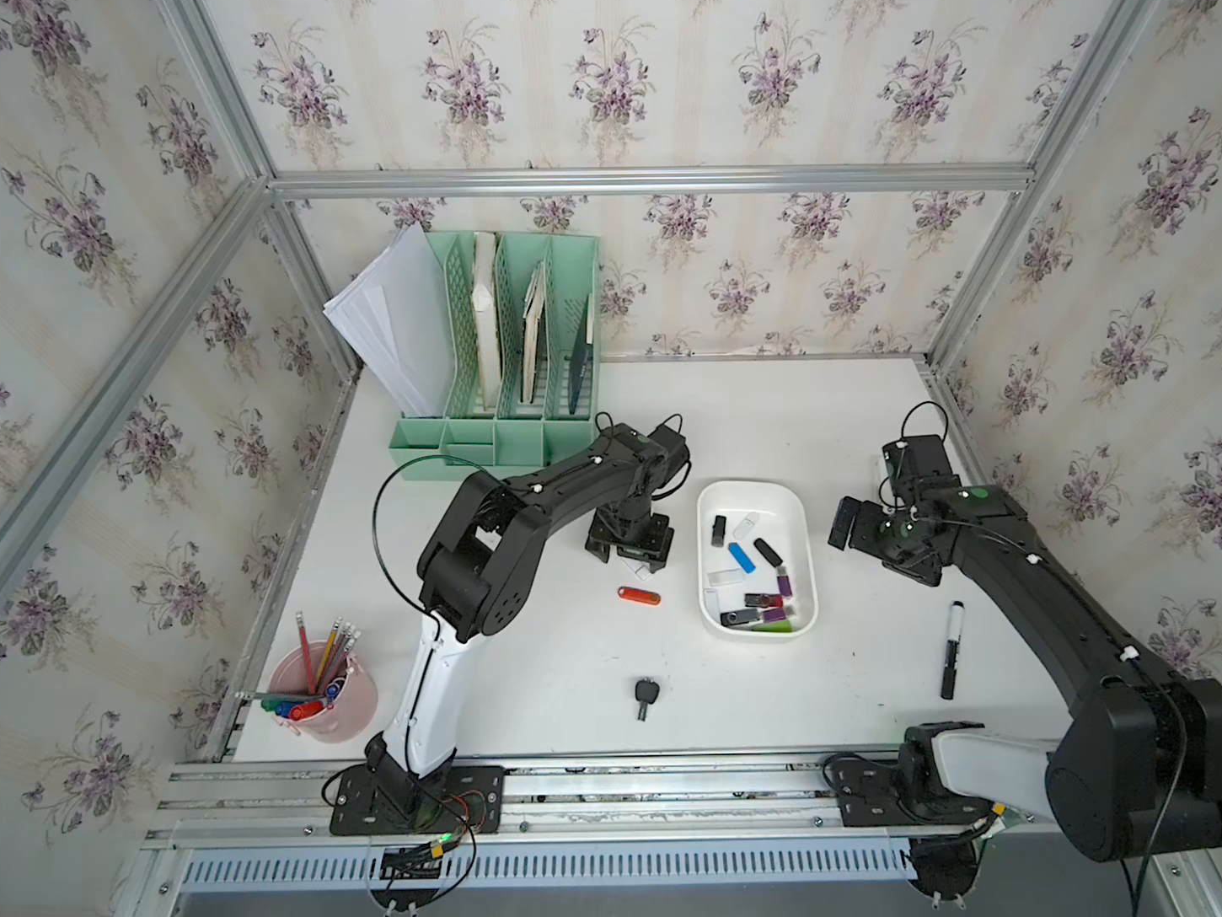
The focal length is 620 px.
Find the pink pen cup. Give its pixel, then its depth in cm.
(292, 683), 77.1 cm
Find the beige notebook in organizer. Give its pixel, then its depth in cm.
(533, 346), 104.4 cm
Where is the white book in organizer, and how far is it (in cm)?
(484, 297), 94.1 cm
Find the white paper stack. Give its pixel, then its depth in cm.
(394, 313), 96.5 cm
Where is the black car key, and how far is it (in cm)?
(645, 691), 79.8 cm
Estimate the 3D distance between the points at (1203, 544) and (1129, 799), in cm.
48.9
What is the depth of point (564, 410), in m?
1.146
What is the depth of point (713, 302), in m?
1.188
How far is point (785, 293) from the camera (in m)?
1.169
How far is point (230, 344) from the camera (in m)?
0.908
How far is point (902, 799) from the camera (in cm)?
72.8
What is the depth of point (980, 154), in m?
0.967
